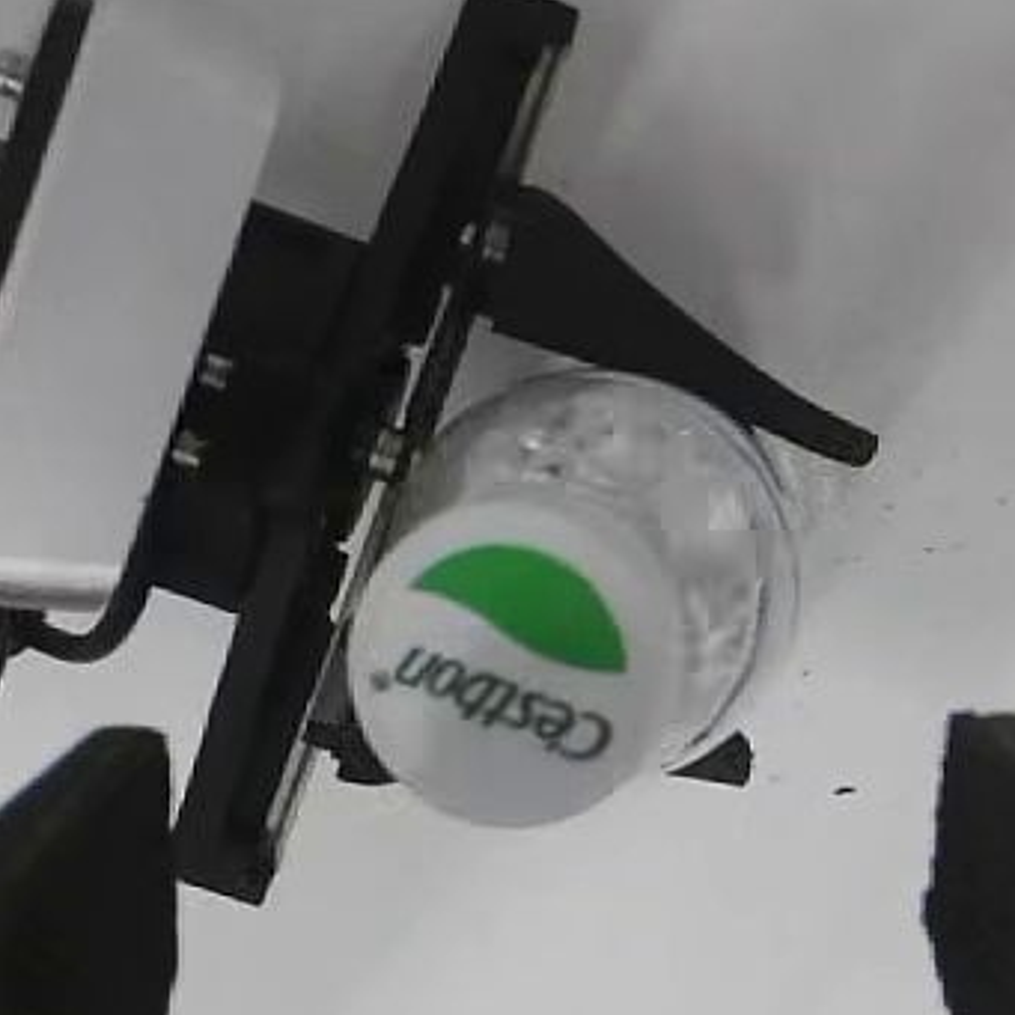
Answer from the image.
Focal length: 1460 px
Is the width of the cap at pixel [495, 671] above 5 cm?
No
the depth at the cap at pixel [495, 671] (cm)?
About 13.6 cm
